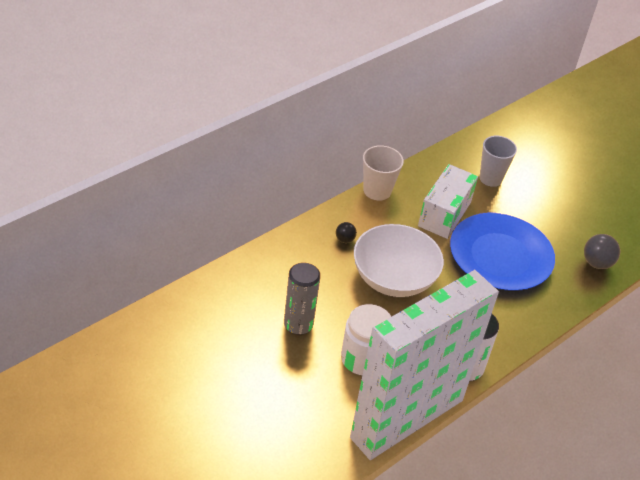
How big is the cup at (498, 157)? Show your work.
True size ≈ 10.0 cm
Endpoints: (495, 185), (501, 136)
Size in the image = √((501 - 495)² + (185 - 136)²) = 49 px
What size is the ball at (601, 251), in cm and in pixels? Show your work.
True size ≈ 6.3 cm
Endpoints: (584, 251), (619, 251)
Size in the image = 619 - 584 = 35 px
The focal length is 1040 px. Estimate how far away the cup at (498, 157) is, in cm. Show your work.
Depth = focal length · true size / size in the image = 1040 · 10.0 / 49 = 212.2 cm
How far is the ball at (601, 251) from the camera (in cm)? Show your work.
Depth = focal length · true size / size in the image = 1040 · 6.3 / 35 = 187.2 cm
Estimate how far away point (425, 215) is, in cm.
198.1
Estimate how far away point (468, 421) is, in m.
2.532
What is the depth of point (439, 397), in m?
1.654
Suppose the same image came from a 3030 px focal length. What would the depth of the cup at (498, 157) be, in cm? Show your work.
Depth = focal length · true size / size in the image = 3030 · 10.0 / 49 = 618.4 cm
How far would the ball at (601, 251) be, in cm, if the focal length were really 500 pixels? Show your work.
Depth = focal length · true size / size in the image = 500 · 6.3 / 35 = 90.0 cm
